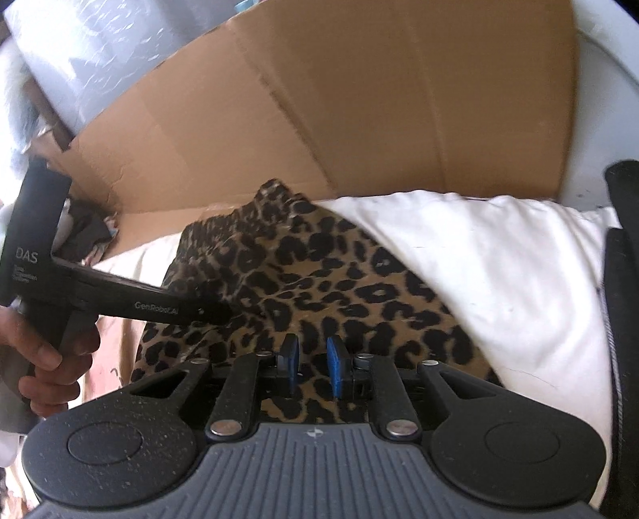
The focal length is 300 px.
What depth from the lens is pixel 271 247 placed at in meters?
0.238

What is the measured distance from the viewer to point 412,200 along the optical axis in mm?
229

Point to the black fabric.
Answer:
(625, 319)

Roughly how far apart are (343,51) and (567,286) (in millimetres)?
206

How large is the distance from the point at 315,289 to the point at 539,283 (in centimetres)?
15.1

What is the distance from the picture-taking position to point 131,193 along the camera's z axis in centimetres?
47.8

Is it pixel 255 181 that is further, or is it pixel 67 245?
pixel 67 245

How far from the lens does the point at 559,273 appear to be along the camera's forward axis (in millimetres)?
145

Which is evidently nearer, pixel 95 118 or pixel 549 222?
pixel 549 222

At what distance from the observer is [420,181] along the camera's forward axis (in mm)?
246

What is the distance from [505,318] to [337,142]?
187mm

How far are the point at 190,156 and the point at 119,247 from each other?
27.6 centimetres

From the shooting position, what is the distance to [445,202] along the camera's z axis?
0.681 ft

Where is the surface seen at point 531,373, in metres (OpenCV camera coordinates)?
(0.117, 0.061, 0.124)

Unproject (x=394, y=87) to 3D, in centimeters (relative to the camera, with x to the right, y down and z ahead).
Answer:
(5.1, -11.7, 17.3)

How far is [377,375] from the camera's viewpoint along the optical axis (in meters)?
0.079

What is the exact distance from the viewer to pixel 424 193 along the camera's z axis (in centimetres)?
22.7

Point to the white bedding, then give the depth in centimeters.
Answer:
(501, 271), 16.3 centimeters

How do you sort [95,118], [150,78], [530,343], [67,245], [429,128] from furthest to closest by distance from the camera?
[67,245], [95,118], [150,78], [429,128], [530,343]
